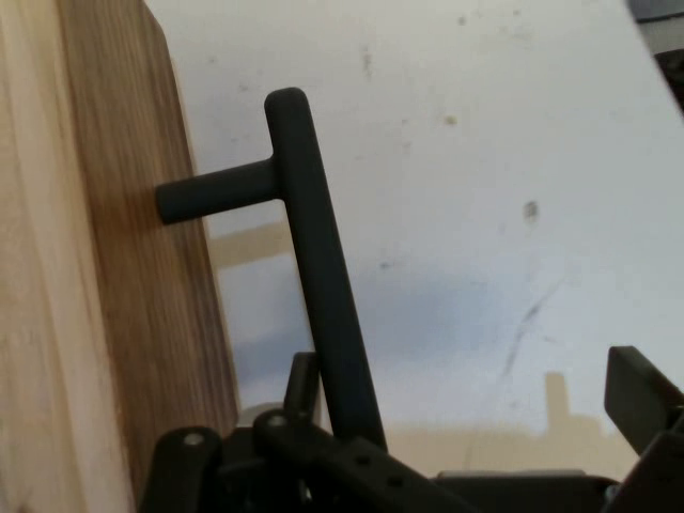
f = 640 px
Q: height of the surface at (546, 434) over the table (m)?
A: 0.00 m
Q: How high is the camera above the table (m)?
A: 0.26 m
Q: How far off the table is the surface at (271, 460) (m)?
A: 0.13 m
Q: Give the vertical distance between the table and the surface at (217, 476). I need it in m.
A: 0.14 m
